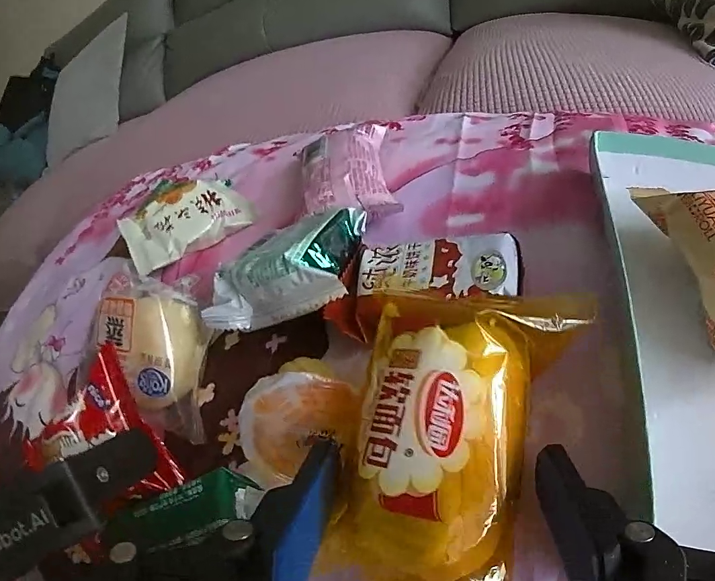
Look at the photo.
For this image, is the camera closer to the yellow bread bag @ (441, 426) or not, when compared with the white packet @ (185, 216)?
Yes.
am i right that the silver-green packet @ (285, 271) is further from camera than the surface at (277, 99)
No.
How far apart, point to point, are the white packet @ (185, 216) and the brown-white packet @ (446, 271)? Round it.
About 18 centimetres.
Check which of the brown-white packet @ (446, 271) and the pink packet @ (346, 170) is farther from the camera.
The pink packet.
